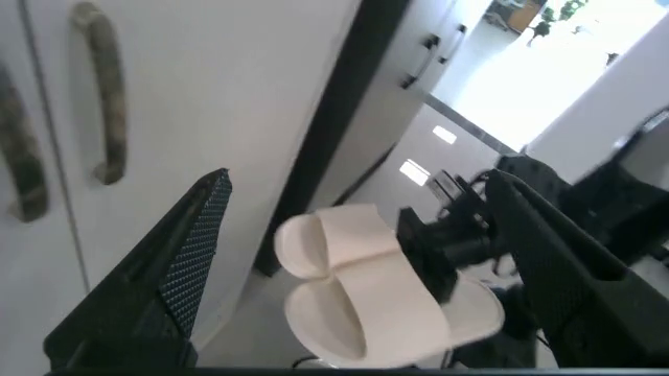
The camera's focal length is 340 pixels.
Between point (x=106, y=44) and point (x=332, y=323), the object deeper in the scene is point (x=332, y=323).
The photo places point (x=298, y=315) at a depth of 34.0 centimetres.
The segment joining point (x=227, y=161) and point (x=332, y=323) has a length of 19.4 centimetres.
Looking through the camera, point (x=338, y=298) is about 35.9 centimetres away.
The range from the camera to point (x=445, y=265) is 36.3 centimetres.
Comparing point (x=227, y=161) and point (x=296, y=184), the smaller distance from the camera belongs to point (x=227, y=161).
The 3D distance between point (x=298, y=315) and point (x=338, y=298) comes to 4.6 centimetres.
